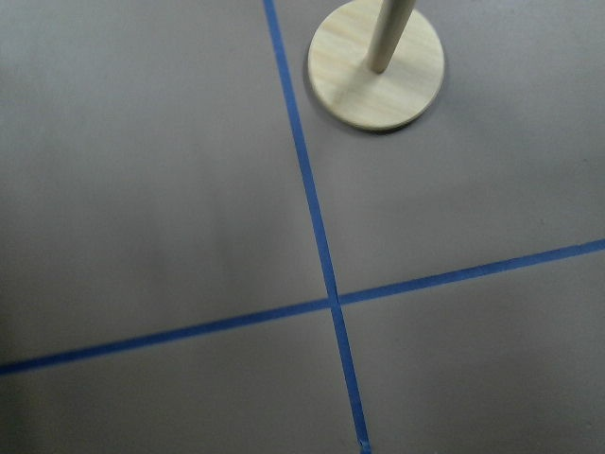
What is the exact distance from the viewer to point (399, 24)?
331 mm

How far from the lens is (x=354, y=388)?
402 mm

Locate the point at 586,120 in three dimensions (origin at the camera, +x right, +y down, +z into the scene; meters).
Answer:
(0.268, -0.103, 0.414)

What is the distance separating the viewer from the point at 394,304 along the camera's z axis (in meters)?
0.406

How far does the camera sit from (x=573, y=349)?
1.322ft

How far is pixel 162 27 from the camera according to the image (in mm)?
420

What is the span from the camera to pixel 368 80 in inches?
16.19

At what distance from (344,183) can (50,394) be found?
1.097 feet

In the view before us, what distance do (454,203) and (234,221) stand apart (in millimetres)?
205

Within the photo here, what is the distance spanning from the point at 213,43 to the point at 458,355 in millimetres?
371

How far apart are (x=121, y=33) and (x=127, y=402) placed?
13.64 inches

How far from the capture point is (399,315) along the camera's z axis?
15.95 inches

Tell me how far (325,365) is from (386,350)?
0.057 metres

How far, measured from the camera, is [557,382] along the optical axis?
0.401m

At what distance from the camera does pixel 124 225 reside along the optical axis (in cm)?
41.0

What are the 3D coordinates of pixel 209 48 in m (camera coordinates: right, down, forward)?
(-0.089, -0.172, 0.419)

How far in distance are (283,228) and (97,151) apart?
18.9cm

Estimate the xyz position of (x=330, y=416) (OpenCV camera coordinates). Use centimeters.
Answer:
(2.5, 17.1, 40.1)
